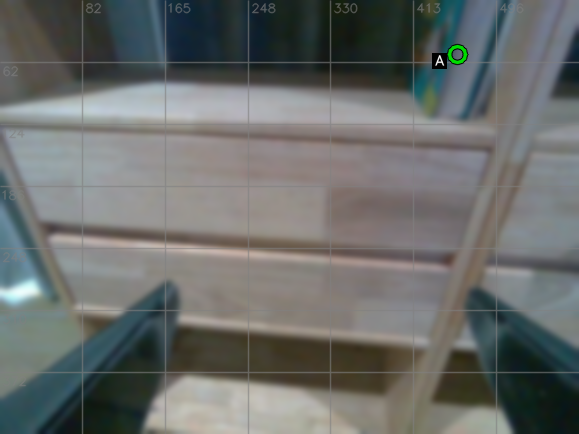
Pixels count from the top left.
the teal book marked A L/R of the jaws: right
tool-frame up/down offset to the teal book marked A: up by 1.4 inches
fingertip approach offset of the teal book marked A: 12.7 inches
